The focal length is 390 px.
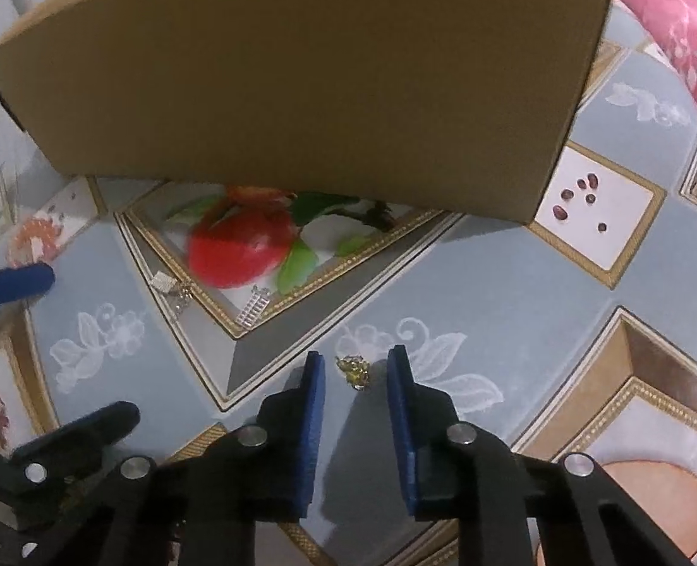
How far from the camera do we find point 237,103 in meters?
0.129

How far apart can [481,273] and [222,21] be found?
129mm

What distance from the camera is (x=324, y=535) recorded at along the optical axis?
105 millimetres

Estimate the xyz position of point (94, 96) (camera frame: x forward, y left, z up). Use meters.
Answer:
(0.136, 0.118, 0.085)

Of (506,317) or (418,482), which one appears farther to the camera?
(506,317)

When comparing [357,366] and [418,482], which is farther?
[357,366]

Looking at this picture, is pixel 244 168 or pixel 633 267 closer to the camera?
pixel 633 267

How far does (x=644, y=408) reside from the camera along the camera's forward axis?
10.4cm

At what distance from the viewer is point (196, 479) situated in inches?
2.69

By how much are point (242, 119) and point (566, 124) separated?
0.383 ft

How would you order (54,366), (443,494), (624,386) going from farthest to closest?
(54,366)
(624,386)
(443,494)

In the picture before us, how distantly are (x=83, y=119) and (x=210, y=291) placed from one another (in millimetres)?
118

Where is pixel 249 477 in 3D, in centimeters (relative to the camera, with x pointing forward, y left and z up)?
(7.3, 2.1, -4.1)

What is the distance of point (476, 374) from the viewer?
126 mm

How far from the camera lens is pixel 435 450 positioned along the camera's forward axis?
0.078 m

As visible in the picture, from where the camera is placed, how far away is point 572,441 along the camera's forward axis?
10.8cm

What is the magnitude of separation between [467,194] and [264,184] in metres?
0.092

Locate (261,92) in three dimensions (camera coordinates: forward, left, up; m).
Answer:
(0.122, 0.031, 0.066)

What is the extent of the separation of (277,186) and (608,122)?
0.610 feet

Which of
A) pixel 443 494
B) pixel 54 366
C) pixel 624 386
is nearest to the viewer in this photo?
pixel 443 494

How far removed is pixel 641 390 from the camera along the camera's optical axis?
0.352 feet

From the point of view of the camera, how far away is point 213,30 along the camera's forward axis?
0.325ft

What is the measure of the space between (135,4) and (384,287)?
0.138 m
